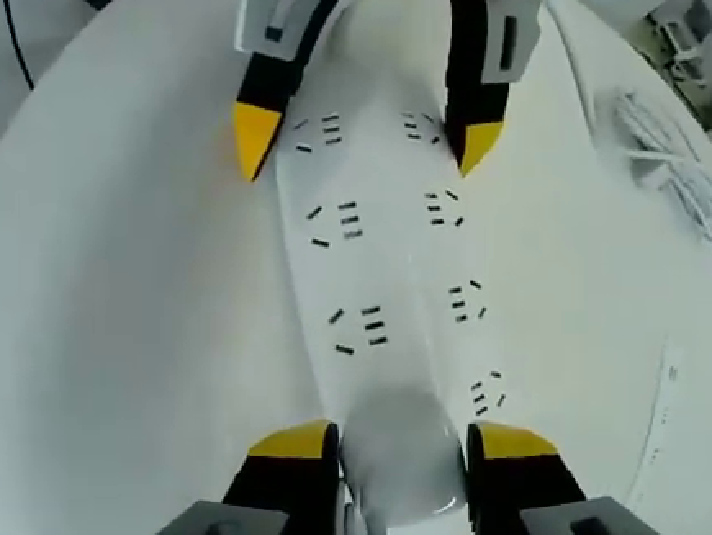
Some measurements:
| closest between point column 480, row 251 and the power strip located at column 393, row 262 | power strip located at column 393, row 262 |
| point column 282, row 362 → point column 392, row 359 length (mm) | 51 |
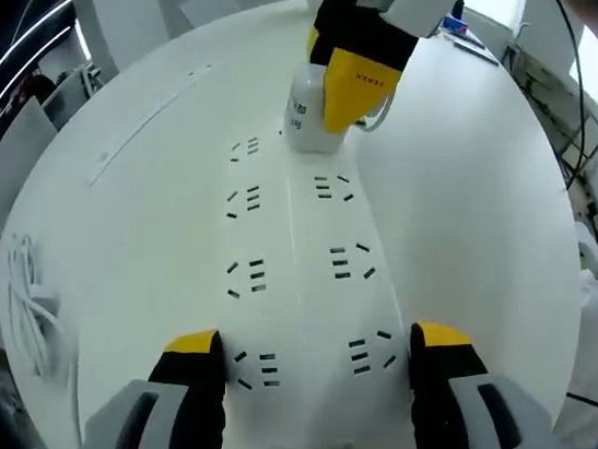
| closest between the power strip located at column 302, row 267 and point column 496, row 207 | power strip located at column 302, row 267 |
| the white counter located at column 477, row 201 → the power strip located at column 302, row 267 length (mm) | 152 |
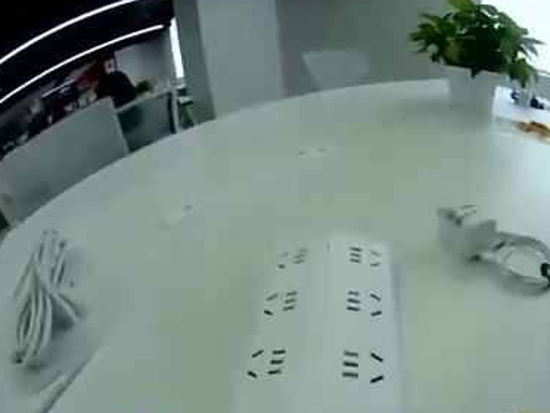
| closest between point column 373, row 279 and the light power strip located at column 322, row 381 | light power strip located at column 322, row 381 |
| point column 373, row 279 → the light power strip located at column 322, row 381 length (mm) | 85 |
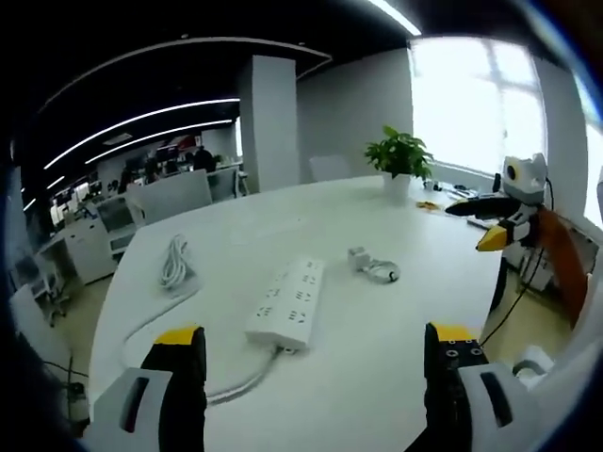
| closest between the white desk located at column 377, row 368 and point column 227, row 259 | white desk located at column 377, row 368 |
| the small white charger located at column 358, row 258 → the white desk located at column 377, row 368 length (mm) | 230 |
